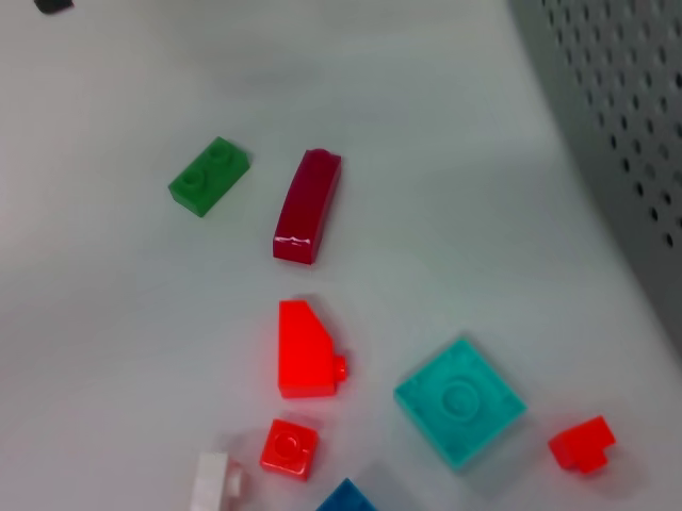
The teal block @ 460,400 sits 8.5 in from the camera.
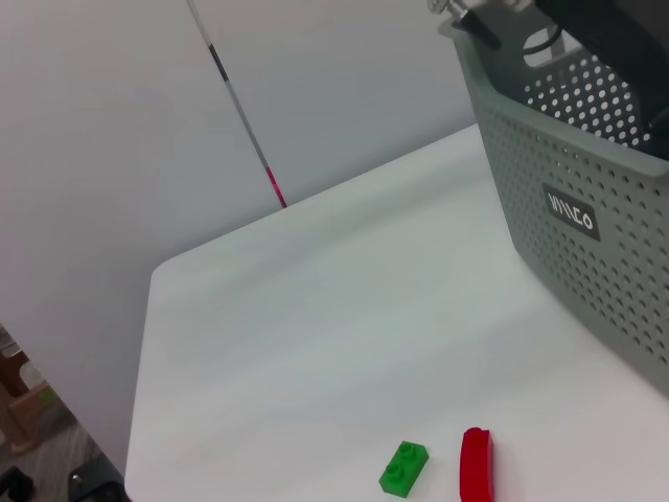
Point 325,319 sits 21.7 in from the camera.
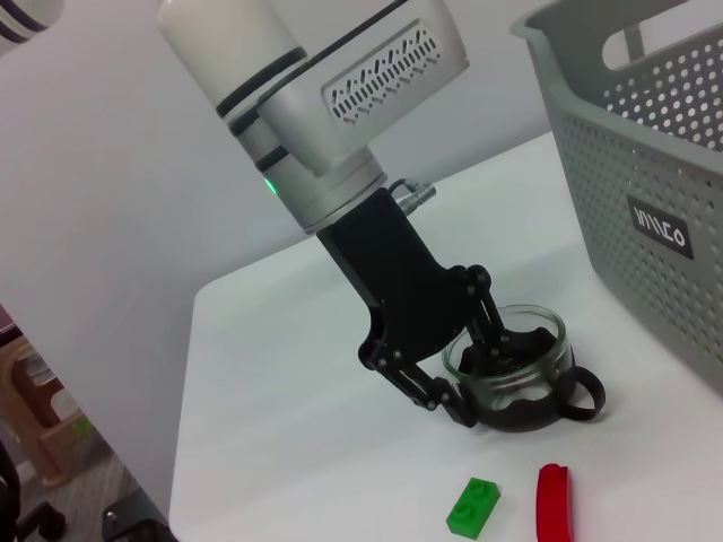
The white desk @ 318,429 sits 19.3 in from the camera.
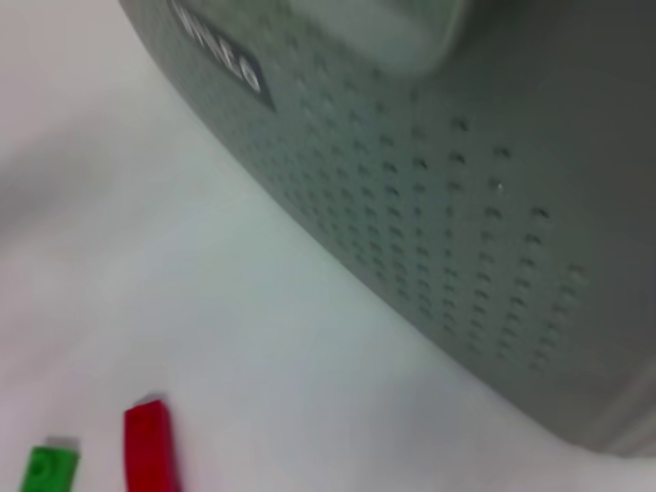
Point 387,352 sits 9.7 in from the camera.
